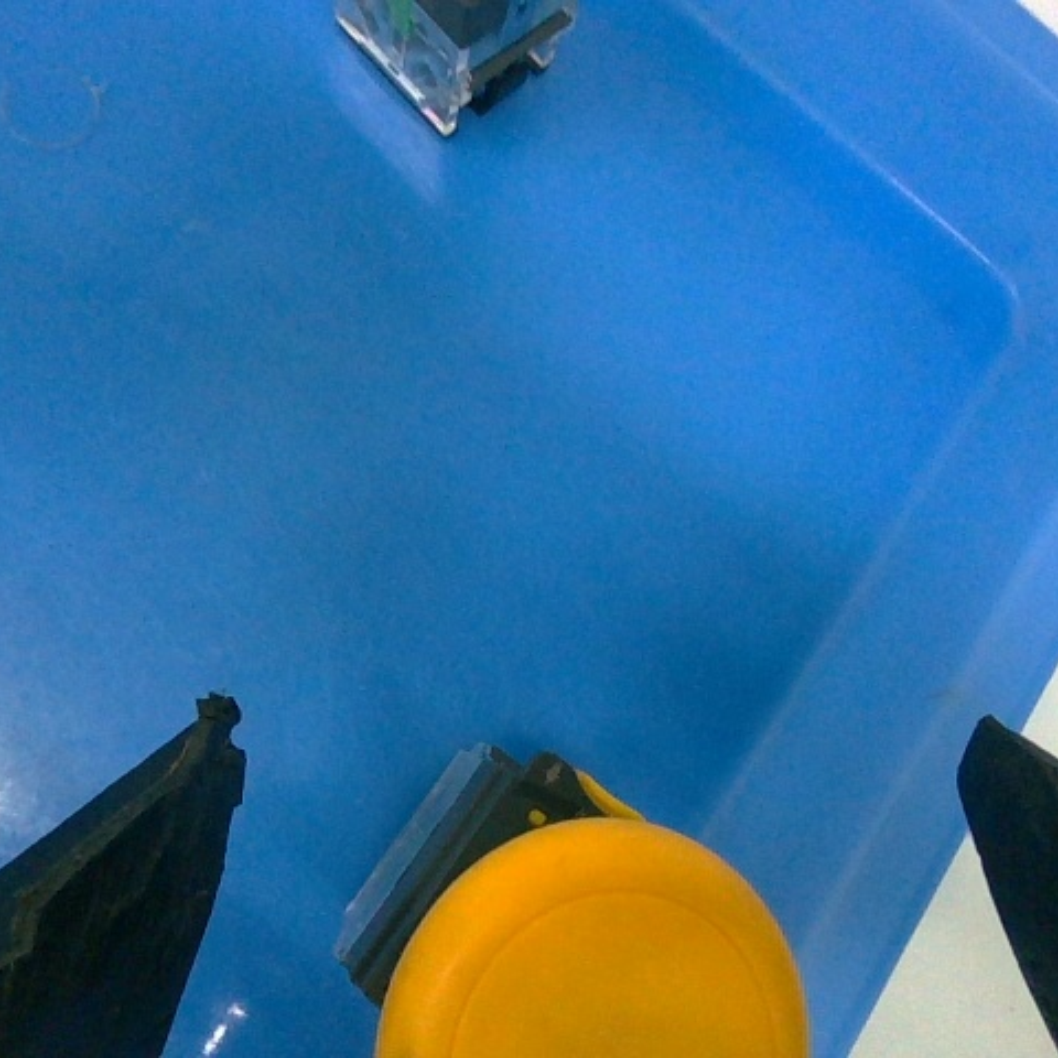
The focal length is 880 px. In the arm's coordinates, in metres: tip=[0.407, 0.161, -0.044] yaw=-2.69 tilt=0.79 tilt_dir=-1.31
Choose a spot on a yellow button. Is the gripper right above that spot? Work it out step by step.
Yellow button: pixel (602, 937)
Going straight down, the gripper lands at: (550, 749)
Gap right in the picture: about -0.006 m (as if seen from straight overhead; perspective puts the point's pixel right of the landing spot)
Gap up in the picture: about -0.016 m
Picture right, in the arm's axes = (cos(yaw), sin(yaw)) = (cos(-2.69), sin(-2.69)) = (-0.900, -0.436)
Picture up, in the arm's axes = (-sin(yaw), cos(yaw)) = (0.436, -0.900)
Move = gap right * picture right + gap up * picture up = -0.006 * (-0.900, -0.436) + (-0.016) * (0.436, -0.900) = (-0.002, 0.017) m
Target = tip + move = (0.407, 0.161) + (-0.002, 0.017) = (0.405, 0.178) m
Length of the move = sqrt((-0.002)^2 + 0.017^2) = 0.017 m
Lined up (within 0.02 m)? 0.017 < 0.02, so yes
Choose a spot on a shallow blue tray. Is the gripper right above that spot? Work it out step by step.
Shallow blue tray: pixel (691, 428)
Going straight down, the gripper lands at: (550, 749)
Gap right in the picture: about 0.033 m
Gap up in the picture: about 0.061 m
Picture right, in the arm's axes = (cos(yaw), sin(yaw)) = (cos(-2.69), sin(-2.69)) = (-0.900, -0.436)
Picture up, in the arm's axes = (-sin(yaw), cos(yaw)) = (0.436, -0.900)
Move = gap right * picture right + gap up * picture up = 0.033 * (-0.900, -0.436) + 0.061 * (0.436, -0.900) = (-0.003, -0.069) m
Target = tip + move = (0.407, 0.161) + (-0.003, -0.069) = (0.404, 0.092) m
Length of the move = sqrt((-0.003)^2 + (-0.069)^2) = 0.069 m
Lined up (within 0.02 m)? 0.069 >= 0.02, so no
